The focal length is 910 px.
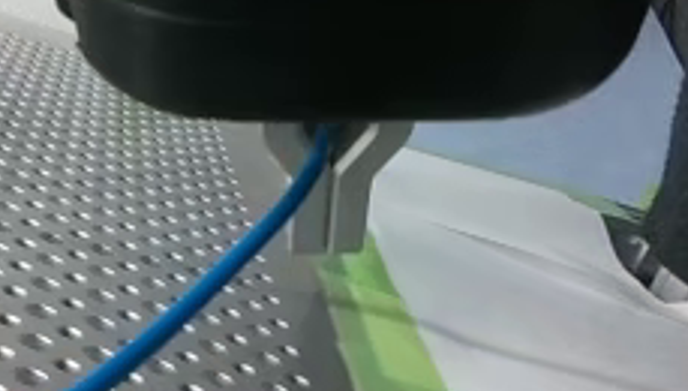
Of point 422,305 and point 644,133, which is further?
point 644,133

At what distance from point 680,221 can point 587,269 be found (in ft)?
0.487

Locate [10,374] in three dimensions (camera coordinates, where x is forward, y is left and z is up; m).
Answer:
(0.258, 0.097, -0.052)

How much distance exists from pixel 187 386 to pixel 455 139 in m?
0.687

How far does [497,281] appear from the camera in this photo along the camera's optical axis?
0.518 meters

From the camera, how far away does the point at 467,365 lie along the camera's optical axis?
0.386 meters

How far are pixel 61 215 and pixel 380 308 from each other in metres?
0.143

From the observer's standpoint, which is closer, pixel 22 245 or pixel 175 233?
pixel 22 245

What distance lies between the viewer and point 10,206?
0.367m

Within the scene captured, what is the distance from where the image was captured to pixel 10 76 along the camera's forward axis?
1.768ft

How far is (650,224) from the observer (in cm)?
80.6

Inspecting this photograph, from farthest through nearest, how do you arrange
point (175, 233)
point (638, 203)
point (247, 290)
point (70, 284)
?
point (638, 203), point (175, 233), point (247, 290), point (70, 284)

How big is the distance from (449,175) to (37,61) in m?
0.317

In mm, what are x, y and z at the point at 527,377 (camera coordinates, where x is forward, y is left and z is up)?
(400, -78, -78)

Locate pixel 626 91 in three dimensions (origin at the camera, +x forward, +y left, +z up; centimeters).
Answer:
(105.2, -31.1, 11.5)

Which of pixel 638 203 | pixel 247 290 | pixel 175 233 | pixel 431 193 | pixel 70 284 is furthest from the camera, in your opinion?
pixel 638 203

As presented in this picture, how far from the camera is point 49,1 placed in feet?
3.668

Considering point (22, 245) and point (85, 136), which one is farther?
point (85, 136)

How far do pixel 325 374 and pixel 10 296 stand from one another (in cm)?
11.4

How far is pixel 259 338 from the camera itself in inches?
13.20

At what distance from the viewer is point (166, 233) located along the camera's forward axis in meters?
0.397

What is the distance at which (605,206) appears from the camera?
842 millimetres

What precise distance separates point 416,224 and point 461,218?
65 mm
